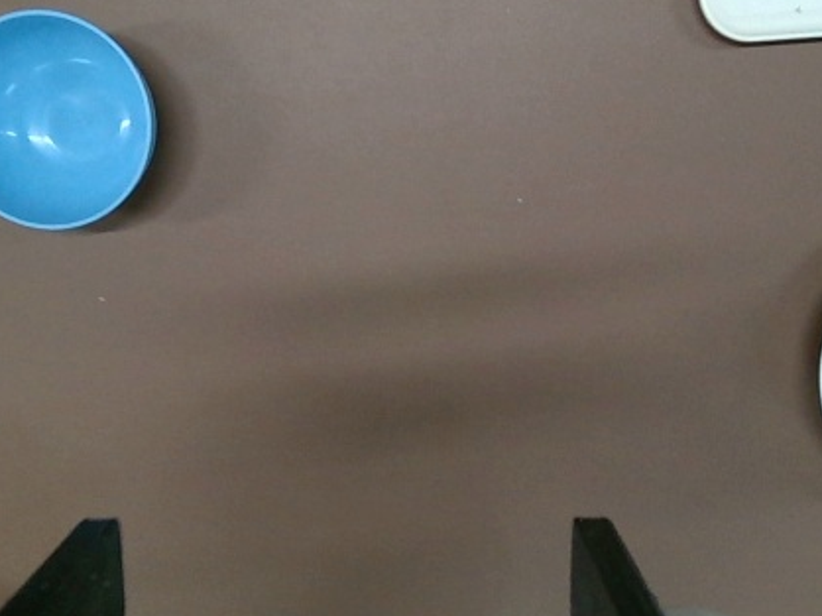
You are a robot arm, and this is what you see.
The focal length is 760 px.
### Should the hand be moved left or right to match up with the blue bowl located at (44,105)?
left

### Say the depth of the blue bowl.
~50.7cm

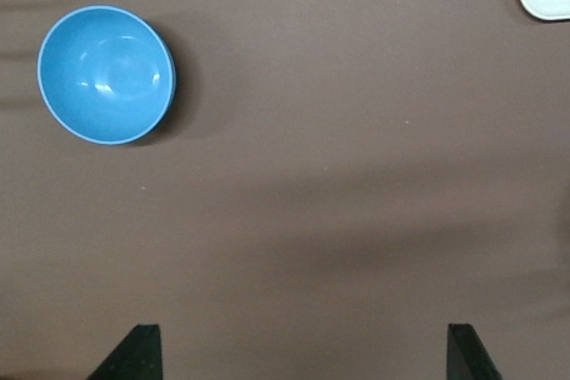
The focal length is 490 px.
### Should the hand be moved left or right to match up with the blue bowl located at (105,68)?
left

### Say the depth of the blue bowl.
~51.0cm

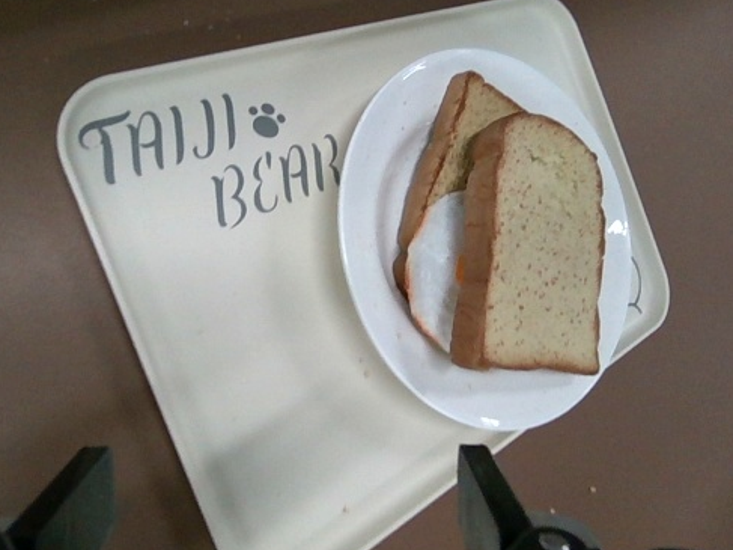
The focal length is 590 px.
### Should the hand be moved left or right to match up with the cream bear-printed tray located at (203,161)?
left

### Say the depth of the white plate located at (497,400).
~33.1cm

